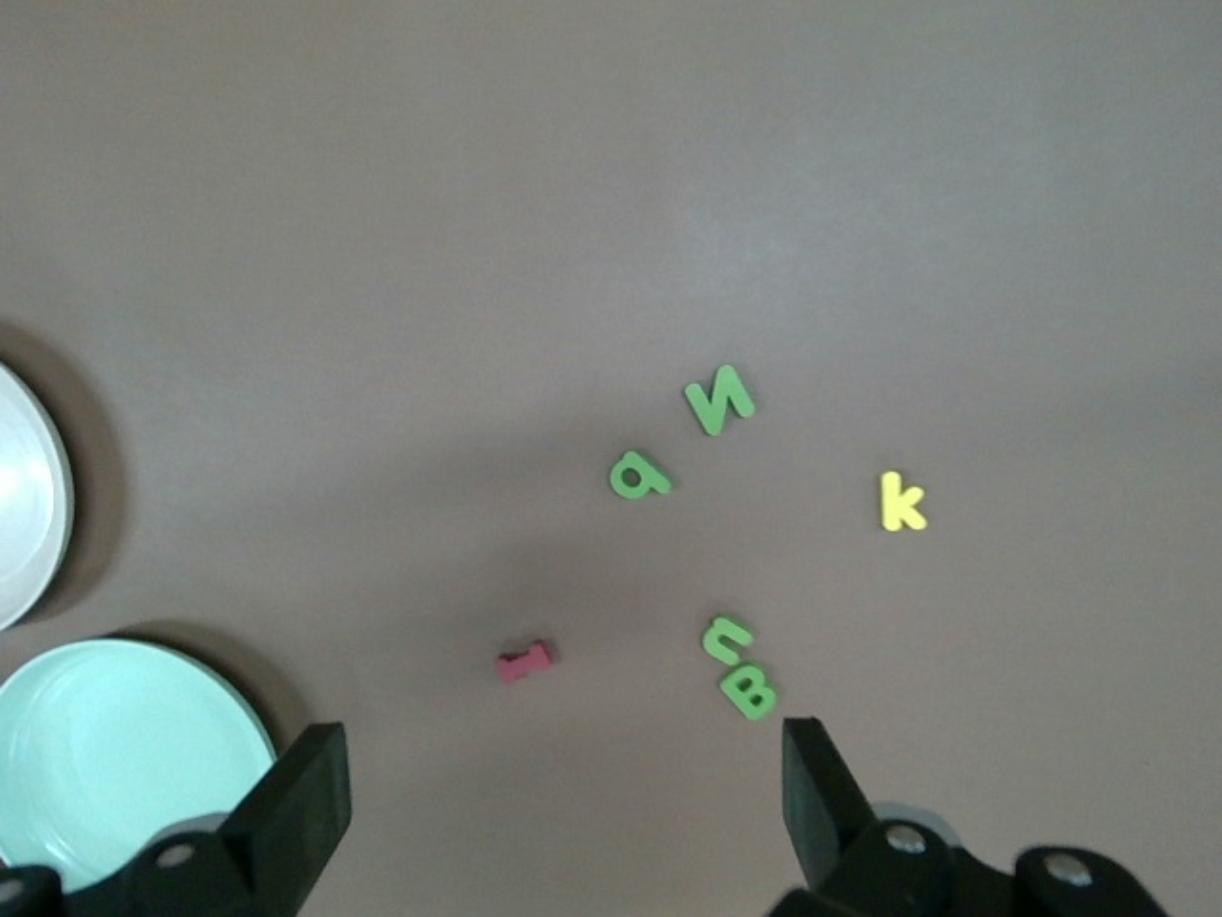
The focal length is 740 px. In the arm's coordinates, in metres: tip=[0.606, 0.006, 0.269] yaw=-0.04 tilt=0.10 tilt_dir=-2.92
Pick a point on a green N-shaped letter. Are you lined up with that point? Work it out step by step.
Green N-shaped letter: pixel (728, 396)
Where the gripper would land: (634, 500)
Error right in the picture: about 0.053 m
Error up in the picture: about 0.060 m
Picture right, in the arm's axes = (cos(yaw), sin(yaw)) = (cos(-0.04), sin(-0.04)) = (0.999, -0.040)
Picture up, in the arm's axes = (-sin(yaw), cos(yaw)) = (0.040, 0.999)
Move = error right * picture right + error up * picture up = 0.053 * (0.999, -0.040) + 0.060 * (0.040, 0.999) = (0.055, 0.058) m
Goal = tip + move = (0.606, 0.006) + (0.055, 0.058) = (0.661, 0.064) m
Length of the move = sqrt(0.055^2 + 0.058^2) = 0.080 m
Lined up (within 0.02 m)? 0.080 >= 0.02, so no
